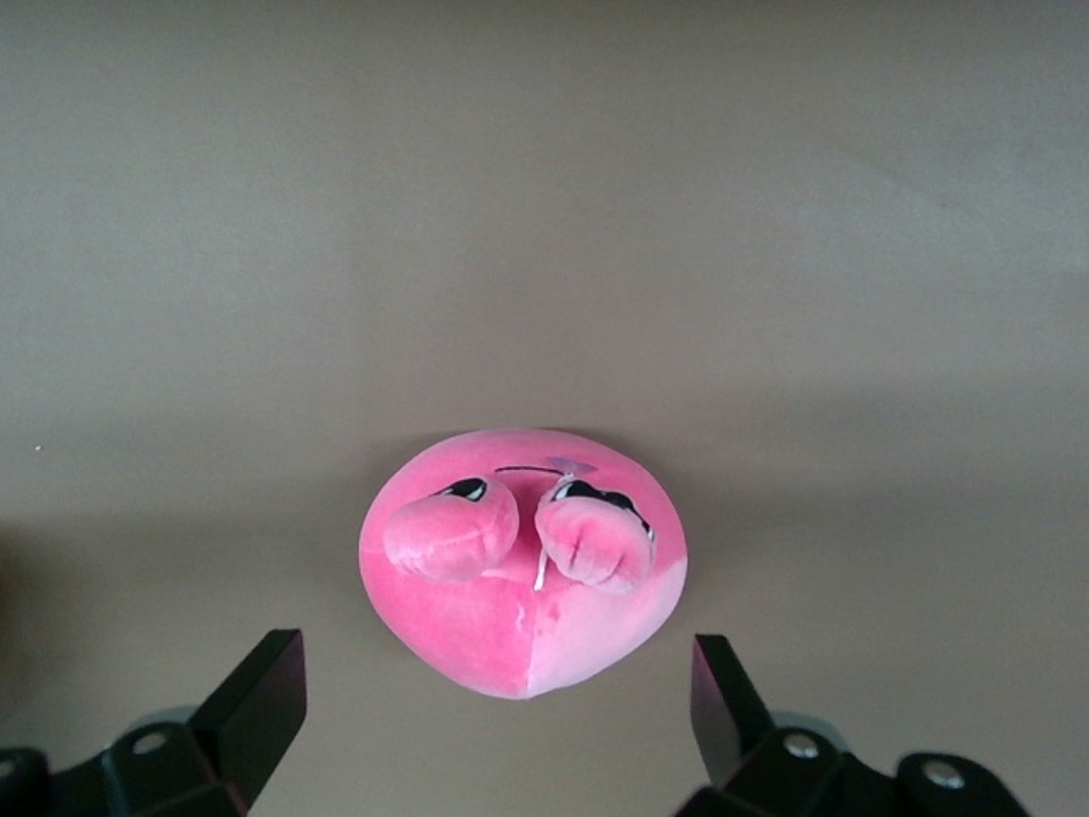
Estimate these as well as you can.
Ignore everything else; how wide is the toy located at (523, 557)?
Approx. 16.6 cm

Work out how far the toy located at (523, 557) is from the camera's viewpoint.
Approx. 30.1 cm

